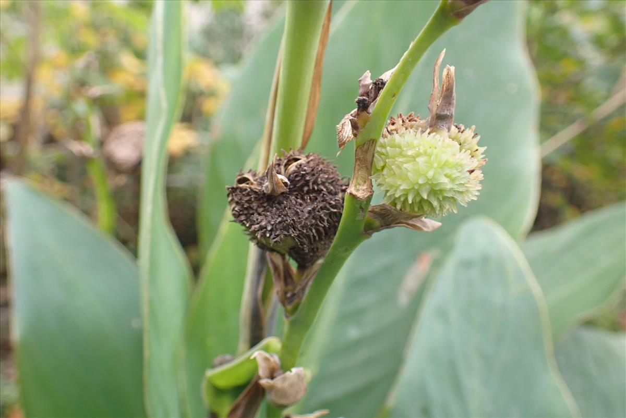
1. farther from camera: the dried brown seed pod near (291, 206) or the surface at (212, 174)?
surface at (212, 174)
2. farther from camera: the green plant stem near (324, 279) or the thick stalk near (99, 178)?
thick stalk
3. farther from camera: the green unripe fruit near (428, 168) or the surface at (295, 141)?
surface at (295, 141)
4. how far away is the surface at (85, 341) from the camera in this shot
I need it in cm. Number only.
31.1
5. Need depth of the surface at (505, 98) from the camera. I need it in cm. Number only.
39.8
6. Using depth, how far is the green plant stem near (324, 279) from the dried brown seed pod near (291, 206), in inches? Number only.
0.8
